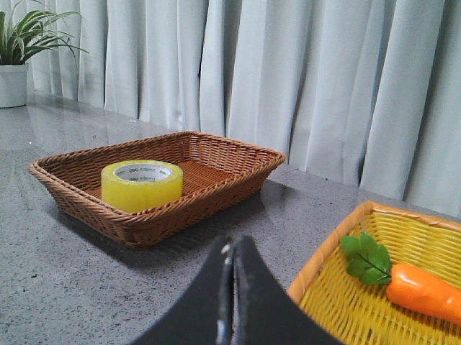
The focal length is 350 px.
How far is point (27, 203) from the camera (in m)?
0.517
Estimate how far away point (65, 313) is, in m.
0.320
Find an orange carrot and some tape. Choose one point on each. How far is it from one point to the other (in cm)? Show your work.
Orange carrot: at (416, 290), depth ≈ 33.0 cm
Tape: at (135, 186), depth ≈ 44.5 cm
Offset in the image plane ≈ 30.8 cm
Depth offset = 44.5 - 33.0 = 11.5 cm
Straight-line distance = sqrt(offset in the image plane^2 + depth offset^2) = sqrt(30.8^2 + 11.5^2) = 32.9 cm
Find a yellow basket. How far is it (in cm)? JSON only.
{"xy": [353, 309], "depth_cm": 33.8}
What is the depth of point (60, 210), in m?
0.502
